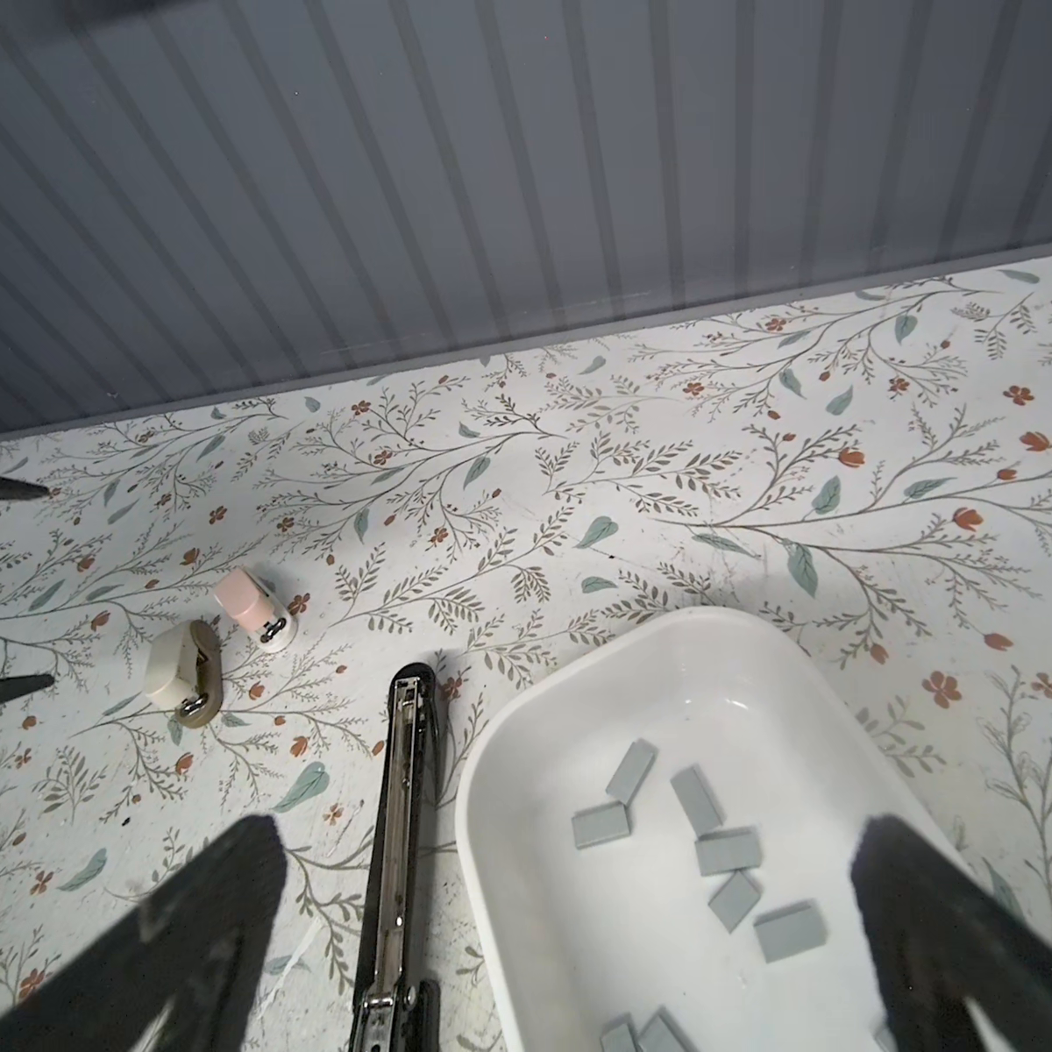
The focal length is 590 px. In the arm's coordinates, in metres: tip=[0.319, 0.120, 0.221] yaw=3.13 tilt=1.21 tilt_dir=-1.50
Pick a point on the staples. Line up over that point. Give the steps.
Staples: at (727, 851)
Going straight down, the gripper lands at: (672, 989)
Offset right in the picture: about 0.030 m
Offset up in the picture: about 0.045 m
Picture right, in the arm's axes = (cos(yaw), sin(yaw)) = (cos(3.13), sin(3.13)) = (-1.000, 0.012)
Picture up, in the arm's axes = (-sin(yaw), cos(yaw)) = (-0.012, -1.000)
Move = offset right * picture right + offset up * picture up = 0.030 * (-1.000, 0.012) + 0.045 * (-0.012, -1.000) = (-0.031, -0.045) m
Target = tip + move = (0.319, 0.120) + (-0.031, -0.045) = (0.288, 0.075) m
Distance to move = sqrt((-0.031)^2 + (-0.045)^2) = 0.055 m
Lined up before moving (within 0.02 m)? 0.055 >= 0.02, so no
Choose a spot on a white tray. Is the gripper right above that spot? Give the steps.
White tray: at (488, 757)
Going straight down, the gripper lands at: (672, 989)
Offset right in the picture: about -0.067 m
Offset up in the picture: about 0.074 m
Picture right, in the arm's axes = (cos(yaw), sin(yaw)) = (cos(3.13), sin(3.13)) = (-1.000, 0.012)
Picture up, in the arm's axes = (-sin(yaw), cos(yaw)) = (-0.012, -1.000)
Move = offset right * picture right + offset up * picture up = -0.067 * (-1.000, 0.012) + 0.074 * (-0.012, -1.000) = (0.066, -0.075) m
Target = tip + move = (0.319, 0.120) + (0.066, -0.075) = (0.385, 0.045) m
Distance to move = sqrt(0.066^2 + (-0.075)^2) = 0.100 m
Lined up (within 0.02 m)? 0.100 >= 0.02, so no
